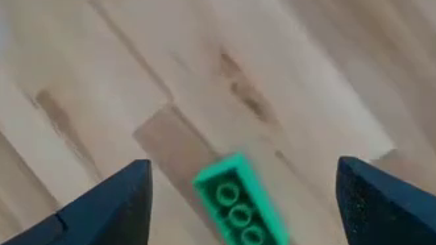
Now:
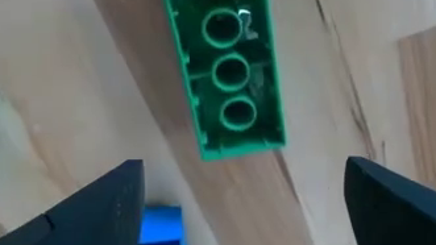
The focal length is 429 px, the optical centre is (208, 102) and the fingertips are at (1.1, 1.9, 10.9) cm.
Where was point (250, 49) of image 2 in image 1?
[246, 201]
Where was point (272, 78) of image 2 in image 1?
[262, 216]
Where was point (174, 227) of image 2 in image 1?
out of view
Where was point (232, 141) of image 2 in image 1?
out of view
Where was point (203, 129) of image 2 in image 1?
out of view
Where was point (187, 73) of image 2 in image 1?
[218, 218]
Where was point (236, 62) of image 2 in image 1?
[242, 209]
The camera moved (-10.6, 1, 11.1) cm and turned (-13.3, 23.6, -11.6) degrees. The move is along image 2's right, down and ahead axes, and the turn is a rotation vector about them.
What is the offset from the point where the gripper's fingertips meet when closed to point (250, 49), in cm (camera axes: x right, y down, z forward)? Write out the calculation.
Same point in image 1: (246, 201)
Lens distortion: small
Corrected for the turn = (246, 201) rotated by (13.3, -23.6, 11.6) degrees = (54, 89)
Shift in x = 54 - 250 = -196 px
Pixels from centre = 54 - 208 = -154 px
Depth = (focal length × move right - pixels from centre × move ahead) / shift = (429 × (-10.6) - (-154) × 11.1) / (-196) = (-4547.4 - (-1709.4)) / (-196) = -2838 / (-196) = 14.5 cm
Right of the camera = (x - centre x) × depth / focal length = (250 - 208) × 14.5 / 429 = 1.4 cm
Down from the camera = (y - centre y) × depth / focal length = (49 - 102) × 14.5 / 429 = -1.8 cm
Offset = (right, down, depth) - fingertips = (1.4, -1.8, 14.5) - (1.1, 1.9, 10.9) = (0.3, -3.7, 3.6) cm
Between the fingers? no
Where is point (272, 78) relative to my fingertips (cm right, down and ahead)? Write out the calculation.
Same point in image 1: (262, 216)
Lens distortion: small
Corrected for the turn = (262, 216) rotated by (13.3, -23.6, 11.6) degrees = (69, 106)
Shift in x = 69 - 272 = -203 px
Pixels from centre = 69 - 208 = -139 px
Depth = (focal length × move right - pixels from centre × move ahead) / shift = (429 × (-10.6) - (-139) × 11.1) / (-203) = (-4547.4 - (-1542.9)) / (-203) = -3004.5 / (-203) = 14.8 cm
Right of the camera = (x - centre x) × depth / focal length = (272 - 208) × 14.8 / 429 = 2.2 cm
Down from the camera = (y - centre y) × depth / focal length = (78 - 102) × 14.8 / 429 = -0.8 cm
Offset = (right, down, depth) - fingertips = (2.2, -0.8, 14.8) - (1.1, 1.9, 10.9) = (1.1, -2.7, 3.9) cm
Between the fingers? no
